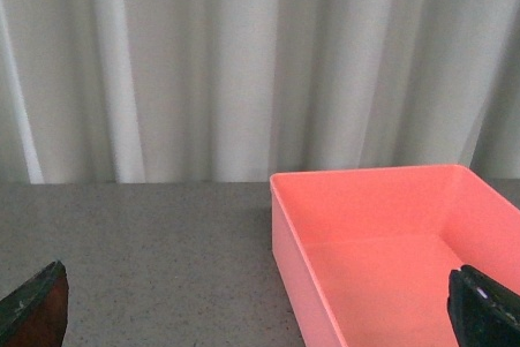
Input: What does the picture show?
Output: A gripper's view of an empty coral-pink bin on a dark grey surface in front of a pale, curtain-like backdrop.
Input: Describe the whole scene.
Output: An empty coral-pink bin with rounded corners sits on the right side of a dark grey speckled surface. Pale grey curtain-like folds hang behind it. The dark tips of the gripper show at the lower left and right edges.
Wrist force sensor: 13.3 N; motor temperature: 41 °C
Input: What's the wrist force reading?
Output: 13.3 N
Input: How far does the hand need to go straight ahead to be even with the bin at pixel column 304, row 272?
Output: Approximately 23.5 centimetres.
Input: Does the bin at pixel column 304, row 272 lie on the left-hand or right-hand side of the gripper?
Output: Right for the bin at pixel column 304, row 272.
